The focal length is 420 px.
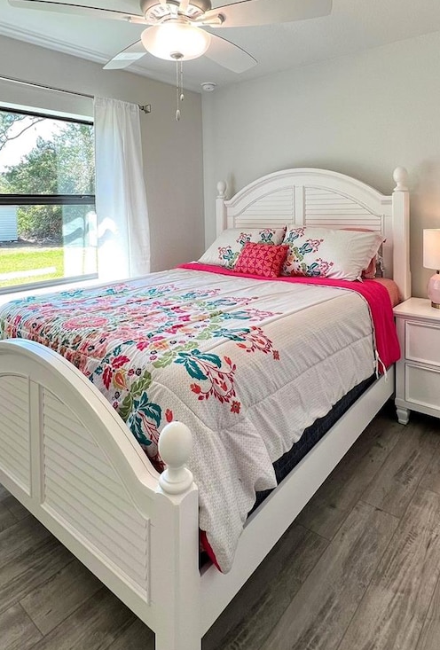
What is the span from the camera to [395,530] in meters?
1.76

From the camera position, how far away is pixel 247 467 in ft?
4.12

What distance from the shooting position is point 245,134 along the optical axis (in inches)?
144

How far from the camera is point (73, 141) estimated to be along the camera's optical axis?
311 cm

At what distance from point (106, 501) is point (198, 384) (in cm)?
44

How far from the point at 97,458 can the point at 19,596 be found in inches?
25.8

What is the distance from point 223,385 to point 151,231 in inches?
102

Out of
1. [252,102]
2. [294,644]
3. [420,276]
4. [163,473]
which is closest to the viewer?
[163,473]

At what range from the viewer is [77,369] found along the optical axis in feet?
4.73

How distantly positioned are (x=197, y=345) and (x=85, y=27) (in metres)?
2.24

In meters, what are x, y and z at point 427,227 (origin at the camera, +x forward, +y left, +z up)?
(2.85, -1.40, 0.67)

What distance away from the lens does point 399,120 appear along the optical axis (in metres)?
2.83

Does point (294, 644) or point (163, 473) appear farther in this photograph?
point (294, 644)

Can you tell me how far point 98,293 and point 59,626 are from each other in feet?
4.79

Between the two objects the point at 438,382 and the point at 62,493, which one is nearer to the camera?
the point at 62,493

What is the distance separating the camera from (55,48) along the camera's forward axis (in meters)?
2.75

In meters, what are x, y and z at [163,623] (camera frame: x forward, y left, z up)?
(1.11, 0.14, -0.76)

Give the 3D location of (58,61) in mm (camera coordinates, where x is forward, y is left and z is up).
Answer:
(2815, 1104, 1799)

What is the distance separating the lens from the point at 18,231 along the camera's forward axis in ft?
9.58

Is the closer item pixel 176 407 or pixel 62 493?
pixel 176 407

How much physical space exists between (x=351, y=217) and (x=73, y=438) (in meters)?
2.46

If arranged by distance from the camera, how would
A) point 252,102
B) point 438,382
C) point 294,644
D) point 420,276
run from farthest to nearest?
point 252,102, point 420,276, point 438,382, point 294,644

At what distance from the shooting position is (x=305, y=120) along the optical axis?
3282mm
